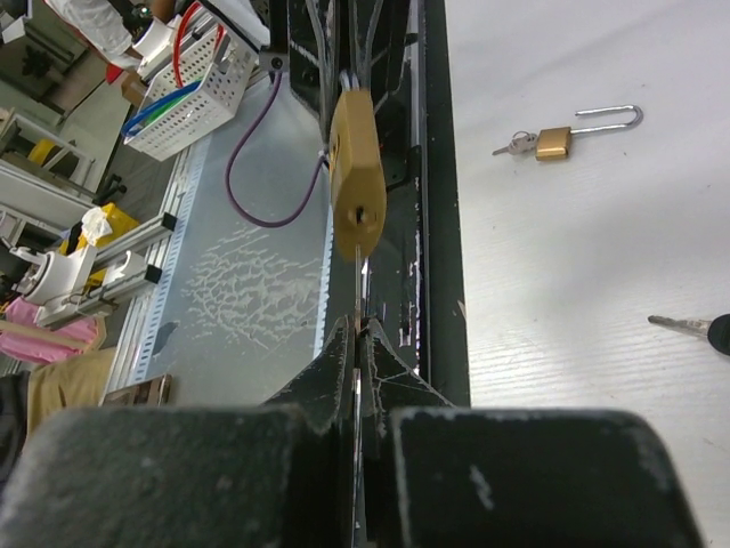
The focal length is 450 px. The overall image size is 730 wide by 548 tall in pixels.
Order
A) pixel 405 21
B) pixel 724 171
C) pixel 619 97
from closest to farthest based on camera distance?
pixel 405 21 → pixel 724 171 → pixel 619 97

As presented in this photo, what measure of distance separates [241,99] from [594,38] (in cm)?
64.0

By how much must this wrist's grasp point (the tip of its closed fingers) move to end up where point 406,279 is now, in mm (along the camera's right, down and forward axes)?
(43, -13, 292)

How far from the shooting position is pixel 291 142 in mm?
682

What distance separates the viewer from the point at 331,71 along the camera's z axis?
0.580ft

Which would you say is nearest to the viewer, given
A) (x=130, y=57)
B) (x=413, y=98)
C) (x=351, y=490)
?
(x=351, y=490)

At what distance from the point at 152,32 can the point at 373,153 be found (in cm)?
139.0

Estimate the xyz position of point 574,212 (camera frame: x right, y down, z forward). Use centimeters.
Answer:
(17.3, -5.2, 36.6)

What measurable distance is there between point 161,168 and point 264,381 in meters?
3.217

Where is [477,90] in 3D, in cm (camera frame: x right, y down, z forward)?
(12.5, -20.5, 49.2)

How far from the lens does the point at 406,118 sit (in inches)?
20.92

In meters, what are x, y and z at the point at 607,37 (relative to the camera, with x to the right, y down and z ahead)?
(0.229, -0.225, 0.416)

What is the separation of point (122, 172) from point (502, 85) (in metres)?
4.081

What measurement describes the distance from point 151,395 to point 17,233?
3.327m

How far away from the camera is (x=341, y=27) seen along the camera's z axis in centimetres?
18.7

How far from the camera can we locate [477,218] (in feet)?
1.389

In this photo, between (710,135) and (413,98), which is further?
(413,98)

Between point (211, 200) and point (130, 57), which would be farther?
point (130, 57)

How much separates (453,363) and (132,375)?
0.531 meters

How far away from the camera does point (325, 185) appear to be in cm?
58.2

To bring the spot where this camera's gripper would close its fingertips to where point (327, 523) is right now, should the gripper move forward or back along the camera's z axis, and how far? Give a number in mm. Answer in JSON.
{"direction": "back", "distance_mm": 92}

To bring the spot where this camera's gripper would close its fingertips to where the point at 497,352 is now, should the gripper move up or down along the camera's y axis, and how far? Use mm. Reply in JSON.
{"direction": "down", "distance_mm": 45}

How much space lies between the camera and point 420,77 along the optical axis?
1.843ft

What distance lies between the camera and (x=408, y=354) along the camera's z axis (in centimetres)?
40.4

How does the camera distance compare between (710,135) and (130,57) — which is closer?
(710,135)

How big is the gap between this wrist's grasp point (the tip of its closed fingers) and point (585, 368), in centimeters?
23.4

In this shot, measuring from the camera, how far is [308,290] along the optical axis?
51.7 centimetres
